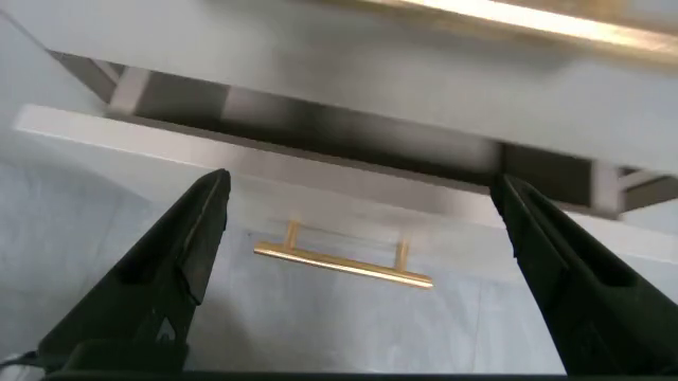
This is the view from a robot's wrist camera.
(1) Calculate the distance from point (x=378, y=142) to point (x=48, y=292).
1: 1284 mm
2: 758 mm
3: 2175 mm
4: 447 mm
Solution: 2: 758 mm
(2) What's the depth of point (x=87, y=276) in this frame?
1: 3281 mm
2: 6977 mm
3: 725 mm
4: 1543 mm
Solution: 3: 725 mm
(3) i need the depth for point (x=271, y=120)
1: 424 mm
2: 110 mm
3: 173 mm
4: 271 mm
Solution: 1: 424 mm
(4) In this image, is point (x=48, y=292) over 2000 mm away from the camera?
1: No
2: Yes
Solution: 1: No
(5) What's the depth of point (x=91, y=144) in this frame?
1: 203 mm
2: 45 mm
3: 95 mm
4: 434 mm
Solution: 1: 203 mm
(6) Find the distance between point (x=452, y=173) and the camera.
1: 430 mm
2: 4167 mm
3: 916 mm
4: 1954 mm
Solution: 1: 430 mm
